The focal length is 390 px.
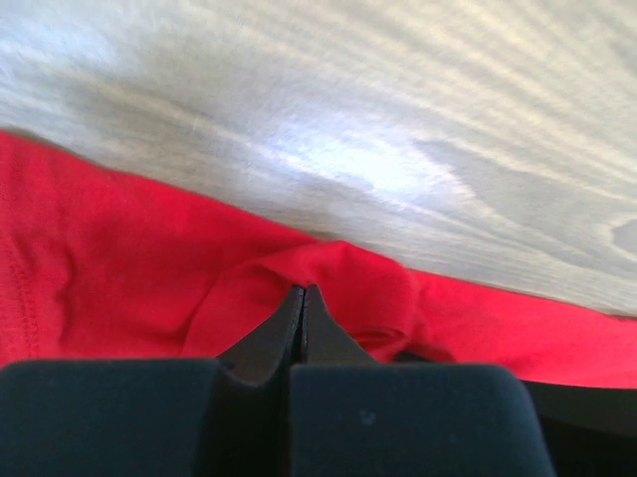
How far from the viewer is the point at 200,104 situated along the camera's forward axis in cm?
14.3

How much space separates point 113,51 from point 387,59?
0.106 m

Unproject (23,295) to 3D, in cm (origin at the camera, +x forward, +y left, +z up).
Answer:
(13.5, 10.5, -1.8)

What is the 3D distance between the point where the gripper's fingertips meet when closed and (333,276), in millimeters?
34

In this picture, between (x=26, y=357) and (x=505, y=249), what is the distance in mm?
241

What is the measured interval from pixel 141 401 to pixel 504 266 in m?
0.242

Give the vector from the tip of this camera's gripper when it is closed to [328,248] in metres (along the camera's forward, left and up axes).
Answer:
(0.025, -0.010, 0.016)

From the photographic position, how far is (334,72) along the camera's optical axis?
0.523ft

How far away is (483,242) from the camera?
22.4 centimetres

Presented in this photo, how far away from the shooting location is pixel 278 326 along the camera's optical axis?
100mm

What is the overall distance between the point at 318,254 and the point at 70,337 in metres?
0.102

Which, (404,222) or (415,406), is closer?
(415,406)

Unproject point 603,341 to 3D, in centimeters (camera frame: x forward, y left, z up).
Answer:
(29.1, -21.3, -7.4)

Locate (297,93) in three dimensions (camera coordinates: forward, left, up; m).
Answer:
(0.156, 0.010, 0.060)

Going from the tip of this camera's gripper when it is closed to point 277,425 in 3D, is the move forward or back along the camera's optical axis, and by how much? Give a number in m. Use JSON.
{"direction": "back", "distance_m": 0.095}

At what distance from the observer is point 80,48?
124 millimetres

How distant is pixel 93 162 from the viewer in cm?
13.5

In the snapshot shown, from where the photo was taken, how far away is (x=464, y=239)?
217 millimetres

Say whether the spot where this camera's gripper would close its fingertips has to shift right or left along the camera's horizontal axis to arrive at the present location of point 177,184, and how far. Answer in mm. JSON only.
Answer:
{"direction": "left", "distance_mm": 48}

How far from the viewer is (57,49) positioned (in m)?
0.122

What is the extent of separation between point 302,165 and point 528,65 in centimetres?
13.3

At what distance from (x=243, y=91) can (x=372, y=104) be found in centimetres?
5.7

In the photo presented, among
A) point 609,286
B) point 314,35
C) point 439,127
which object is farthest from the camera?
point 609,286

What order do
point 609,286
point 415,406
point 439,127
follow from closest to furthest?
point 415,406
point 439,127
point 609,286

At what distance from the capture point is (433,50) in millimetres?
174

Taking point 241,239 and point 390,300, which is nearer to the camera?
point 241,239

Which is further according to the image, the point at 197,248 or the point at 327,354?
the point at 197,248
